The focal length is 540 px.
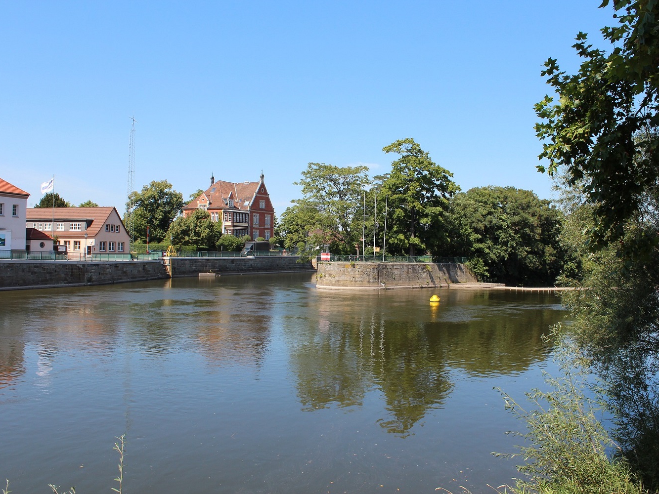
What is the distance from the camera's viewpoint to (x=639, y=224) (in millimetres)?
12869

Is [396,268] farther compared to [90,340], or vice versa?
[396,268]

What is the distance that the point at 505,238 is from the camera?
5676cm

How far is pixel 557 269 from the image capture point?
61591mm

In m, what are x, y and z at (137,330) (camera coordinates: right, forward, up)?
(-8.80, 24.73, -3.82)

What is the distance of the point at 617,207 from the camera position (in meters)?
9.00

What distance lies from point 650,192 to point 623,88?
13.9 feet

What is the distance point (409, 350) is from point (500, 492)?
1243 centimetres

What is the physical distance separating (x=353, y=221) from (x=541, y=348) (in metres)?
37.0

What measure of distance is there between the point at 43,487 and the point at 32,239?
52686mm

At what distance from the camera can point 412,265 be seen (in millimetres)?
53208

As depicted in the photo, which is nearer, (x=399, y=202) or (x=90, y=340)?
(x=90, y=340)

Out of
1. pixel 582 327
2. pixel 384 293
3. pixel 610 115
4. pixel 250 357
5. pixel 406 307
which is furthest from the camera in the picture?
pixel 384 293

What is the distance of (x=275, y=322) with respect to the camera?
93.1 ft

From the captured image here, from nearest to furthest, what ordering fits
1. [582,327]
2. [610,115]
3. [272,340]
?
1. [610,115]
2. [582,327]
3. [272,340]

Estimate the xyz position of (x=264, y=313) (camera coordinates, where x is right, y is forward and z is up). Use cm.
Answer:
(-384, 3164, -395)

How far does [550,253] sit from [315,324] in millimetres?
39592

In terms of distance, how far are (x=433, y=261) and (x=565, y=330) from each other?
3165 cm

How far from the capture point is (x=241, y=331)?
25378mm

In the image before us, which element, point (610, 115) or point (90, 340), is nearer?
point (610, 115)

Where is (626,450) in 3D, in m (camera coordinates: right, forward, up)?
(5.60, 9.97, -3.84)

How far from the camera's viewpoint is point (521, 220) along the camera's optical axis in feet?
189

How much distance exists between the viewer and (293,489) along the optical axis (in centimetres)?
931
